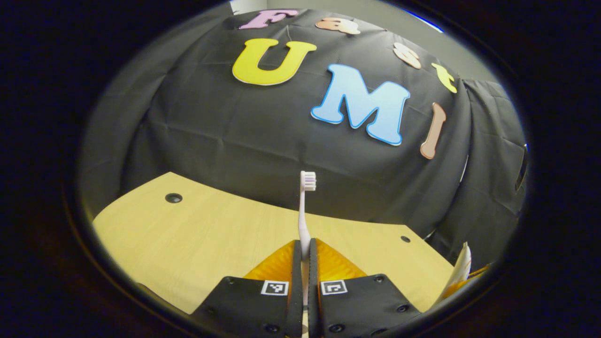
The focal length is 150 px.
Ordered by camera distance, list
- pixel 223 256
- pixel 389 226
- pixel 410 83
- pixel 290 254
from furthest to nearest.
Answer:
pixel 389 226 → pixel 410 83 → pixel 223 256 → pixel 290 254

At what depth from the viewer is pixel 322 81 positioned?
0.441 m

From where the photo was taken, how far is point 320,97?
0.464 metres

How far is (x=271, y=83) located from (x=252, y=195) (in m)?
0.486

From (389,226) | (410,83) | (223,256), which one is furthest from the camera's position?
(389,226)

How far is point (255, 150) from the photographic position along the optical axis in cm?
51.4

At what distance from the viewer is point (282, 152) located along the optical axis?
1.715ft

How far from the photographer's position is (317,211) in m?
0.602

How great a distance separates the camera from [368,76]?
16.96 inches

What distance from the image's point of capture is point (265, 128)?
19.33 inches

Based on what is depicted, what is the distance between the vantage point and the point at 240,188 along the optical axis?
555 millimetres

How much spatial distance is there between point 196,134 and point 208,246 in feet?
1.568

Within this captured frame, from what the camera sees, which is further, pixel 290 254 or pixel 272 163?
pixel 272 163

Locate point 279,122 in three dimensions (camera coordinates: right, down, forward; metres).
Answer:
(-0.079, -0.205, 0.487)

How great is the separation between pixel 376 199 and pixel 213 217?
63.4cm

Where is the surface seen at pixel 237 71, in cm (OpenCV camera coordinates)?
(-24.2, -44.3, 39.9)

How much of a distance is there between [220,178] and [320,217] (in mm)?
437

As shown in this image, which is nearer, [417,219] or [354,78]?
[354,78]

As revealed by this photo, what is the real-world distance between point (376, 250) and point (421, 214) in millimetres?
530

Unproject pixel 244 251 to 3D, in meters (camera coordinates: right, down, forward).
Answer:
(-0.130, 0.198, 0.279)

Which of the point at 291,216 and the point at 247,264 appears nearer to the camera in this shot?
the point at 247,264

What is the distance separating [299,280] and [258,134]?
0.510 metres

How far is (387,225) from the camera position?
2.135ft
